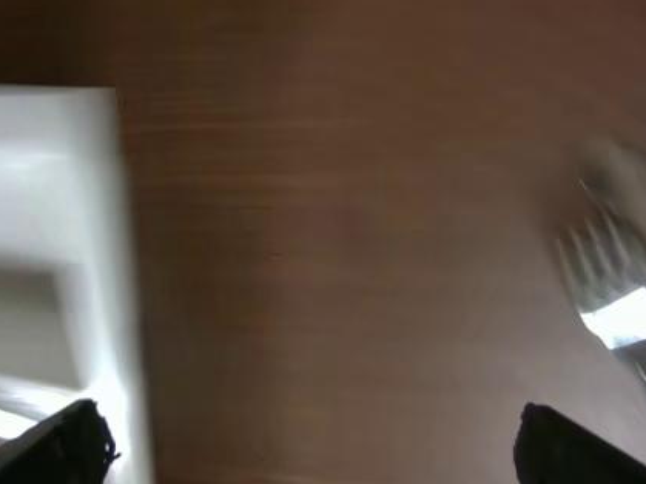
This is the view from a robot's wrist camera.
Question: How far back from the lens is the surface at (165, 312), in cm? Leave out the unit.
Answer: 23.2

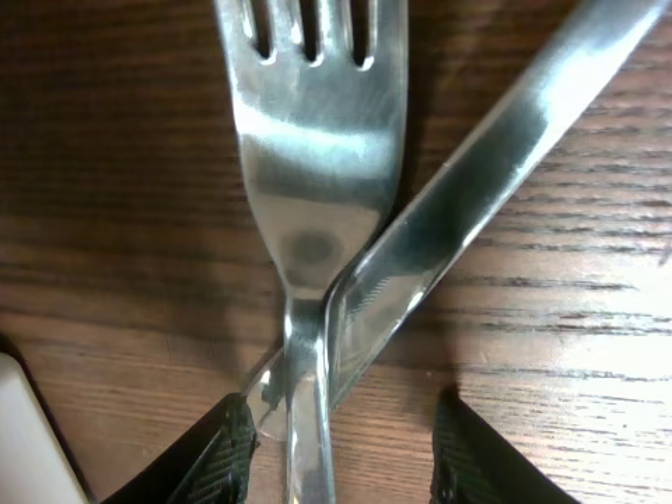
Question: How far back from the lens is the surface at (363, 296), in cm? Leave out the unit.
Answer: 8.0

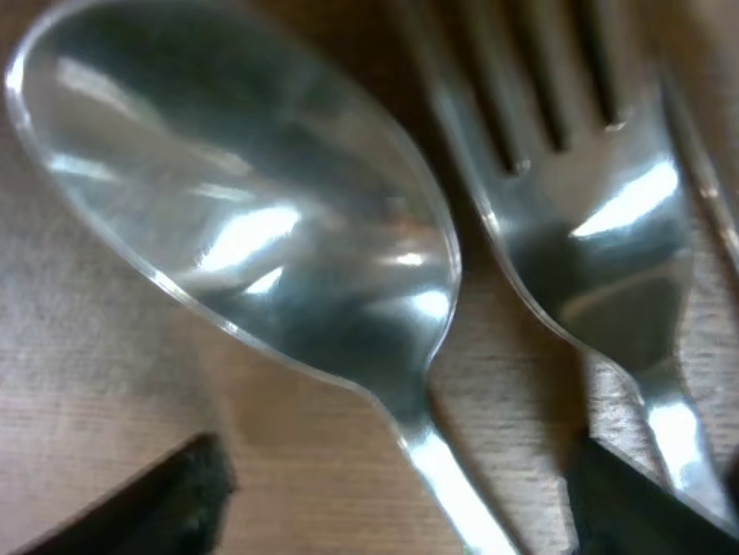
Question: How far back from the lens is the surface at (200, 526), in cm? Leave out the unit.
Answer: 8.3

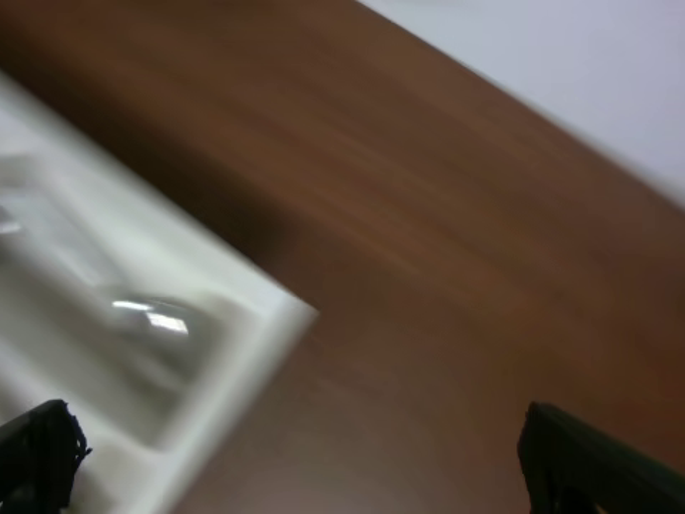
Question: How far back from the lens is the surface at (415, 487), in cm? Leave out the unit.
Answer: 31.4

